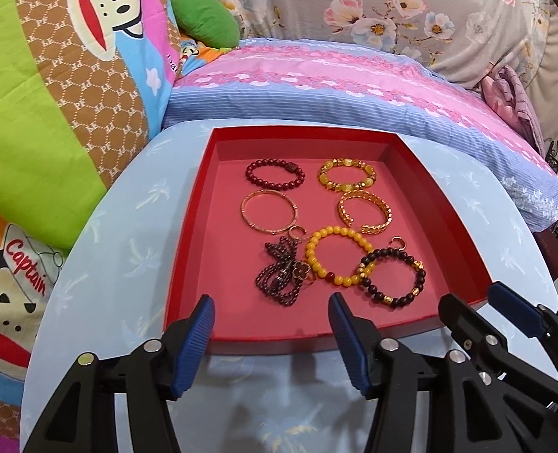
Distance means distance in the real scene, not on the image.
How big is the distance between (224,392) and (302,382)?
5.4 centimetres

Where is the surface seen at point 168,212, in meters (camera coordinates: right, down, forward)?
(-0.119, -0.016, 0.245)

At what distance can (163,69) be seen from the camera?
379mm

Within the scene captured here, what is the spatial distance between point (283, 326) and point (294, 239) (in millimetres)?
82

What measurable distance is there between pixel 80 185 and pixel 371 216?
347 millimetres

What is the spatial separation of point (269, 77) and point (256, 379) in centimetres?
53.9

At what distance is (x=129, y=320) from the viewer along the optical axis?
0.163 metres

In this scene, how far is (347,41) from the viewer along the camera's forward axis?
88.0cm

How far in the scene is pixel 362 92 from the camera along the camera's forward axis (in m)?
0.443

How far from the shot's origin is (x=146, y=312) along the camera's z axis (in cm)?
17.0

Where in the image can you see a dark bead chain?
(279, 272)

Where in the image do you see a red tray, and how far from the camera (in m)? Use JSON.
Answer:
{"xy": [190, 230], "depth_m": 0.180}

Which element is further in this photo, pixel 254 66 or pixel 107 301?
pixel 254 66

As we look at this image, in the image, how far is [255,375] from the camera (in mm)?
146

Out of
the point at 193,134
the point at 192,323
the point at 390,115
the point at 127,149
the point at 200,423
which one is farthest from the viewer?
the point at 390,115

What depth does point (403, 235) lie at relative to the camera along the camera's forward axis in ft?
0.755

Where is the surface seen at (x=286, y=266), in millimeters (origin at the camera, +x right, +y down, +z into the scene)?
(6, 32, 194)

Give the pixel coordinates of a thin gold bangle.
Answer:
(268, 211)

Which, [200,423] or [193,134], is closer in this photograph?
[200,423]

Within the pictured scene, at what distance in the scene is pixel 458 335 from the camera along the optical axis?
3.51 inches

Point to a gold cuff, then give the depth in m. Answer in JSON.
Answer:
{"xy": [365, 211], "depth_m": 0.251}
